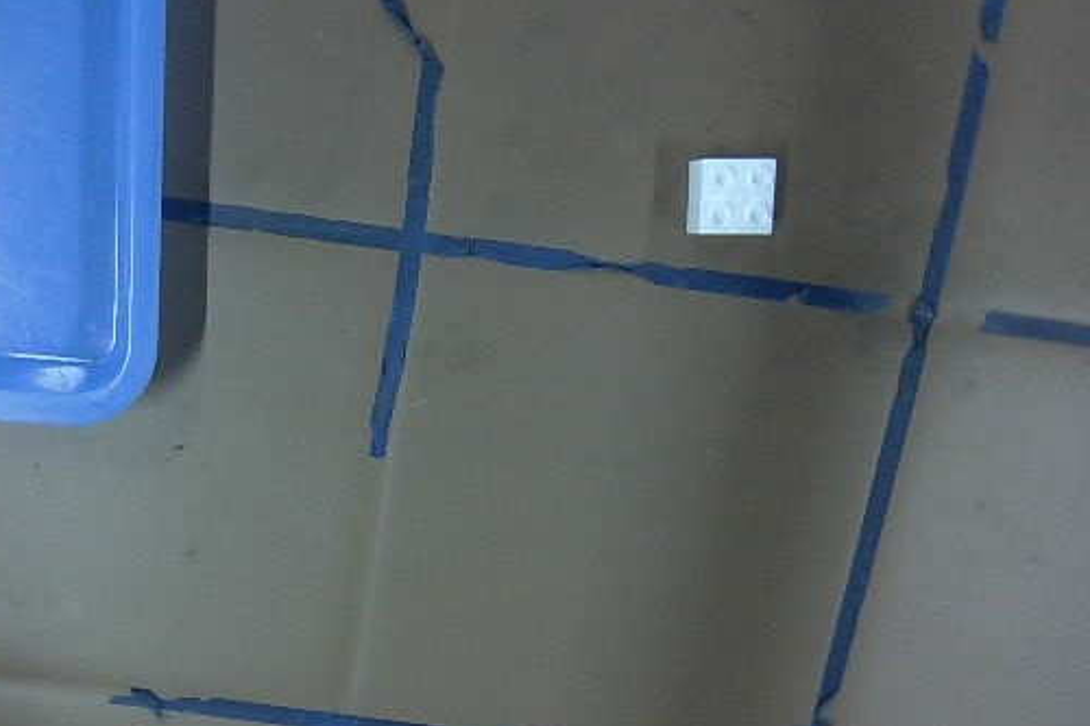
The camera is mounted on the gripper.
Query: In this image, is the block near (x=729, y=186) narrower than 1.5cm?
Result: nope
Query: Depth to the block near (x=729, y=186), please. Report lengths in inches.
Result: 17.0
